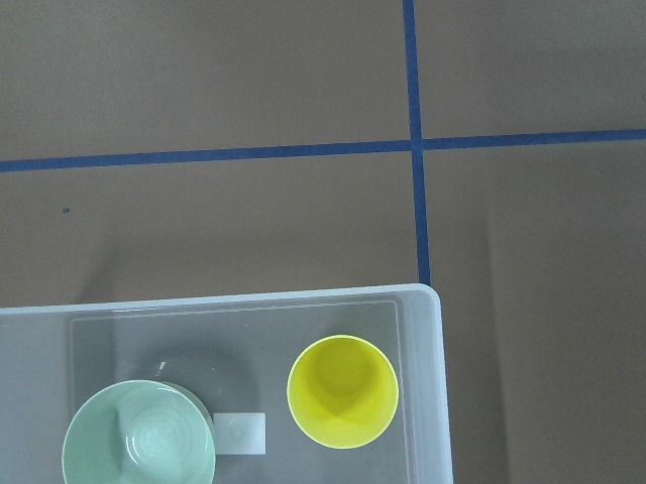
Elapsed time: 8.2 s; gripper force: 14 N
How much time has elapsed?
8.2 seconds have elapsed.

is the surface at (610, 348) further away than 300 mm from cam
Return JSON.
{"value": true}

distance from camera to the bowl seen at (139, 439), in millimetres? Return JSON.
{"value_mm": 407}

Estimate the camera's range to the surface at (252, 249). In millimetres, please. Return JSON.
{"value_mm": 418}

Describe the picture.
A yellow cup and a pale green cup sit in a light grey tray on a brownish-grey surface marked with crossing blue lines.

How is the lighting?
The lighting is soft and rather dim, with faint shadows.

